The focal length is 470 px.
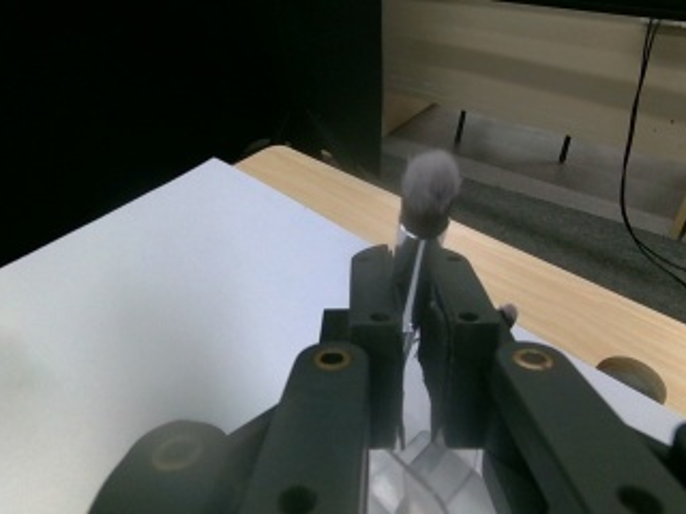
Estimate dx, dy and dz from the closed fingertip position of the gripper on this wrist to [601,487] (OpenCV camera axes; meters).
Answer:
(0.012, 0.017, -0.066)

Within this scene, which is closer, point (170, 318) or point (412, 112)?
point (170, 318)

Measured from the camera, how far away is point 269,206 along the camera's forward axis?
1.768 feet

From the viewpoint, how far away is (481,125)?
2006mm

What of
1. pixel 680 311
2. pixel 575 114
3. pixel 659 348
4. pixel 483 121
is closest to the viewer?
pixel 659 348

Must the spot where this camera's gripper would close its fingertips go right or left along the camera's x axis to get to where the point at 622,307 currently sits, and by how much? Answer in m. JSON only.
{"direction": "right", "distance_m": 0.232}

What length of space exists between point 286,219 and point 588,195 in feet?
4.57

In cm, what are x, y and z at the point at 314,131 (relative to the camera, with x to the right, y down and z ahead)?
(-7.9, -35.0, 130.3)

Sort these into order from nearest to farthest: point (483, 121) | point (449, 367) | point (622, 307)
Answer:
point (449, 367), point (622, 307), point (483, 121)

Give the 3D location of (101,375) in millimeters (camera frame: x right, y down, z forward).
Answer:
(-196, 97, 388)

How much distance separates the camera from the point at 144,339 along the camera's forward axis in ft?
1.35

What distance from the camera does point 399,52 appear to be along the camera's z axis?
1.64m

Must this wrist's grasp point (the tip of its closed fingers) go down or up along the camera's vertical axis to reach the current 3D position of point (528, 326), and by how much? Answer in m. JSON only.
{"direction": "down", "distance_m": 0.054}

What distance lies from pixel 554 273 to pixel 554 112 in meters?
1.13

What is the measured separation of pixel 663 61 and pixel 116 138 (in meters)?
1.28

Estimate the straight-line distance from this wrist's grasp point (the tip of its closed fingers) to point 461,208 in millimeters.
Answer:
1557

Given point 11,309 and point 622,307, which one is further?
point 11,309

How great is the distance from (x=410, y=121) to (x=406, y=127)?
60 mm

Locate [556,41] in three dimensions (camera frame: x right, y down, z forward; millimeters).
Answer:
(594, -601, 1259)

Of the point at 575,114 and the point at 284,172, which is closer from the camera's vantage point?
the point at 284,172

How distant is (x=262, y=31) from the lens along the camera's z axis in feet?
3.51

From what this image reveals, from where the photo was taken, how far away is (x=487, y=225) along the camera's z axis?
152.5 centimetres

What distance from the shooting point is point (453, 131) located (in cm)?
198.7

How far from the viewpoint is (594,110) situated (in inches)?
50.78

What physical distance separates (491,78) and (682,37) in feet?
1.71

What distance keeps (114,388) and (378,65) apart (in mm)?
1181

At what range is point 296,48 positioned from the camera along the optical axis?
1.14 metres
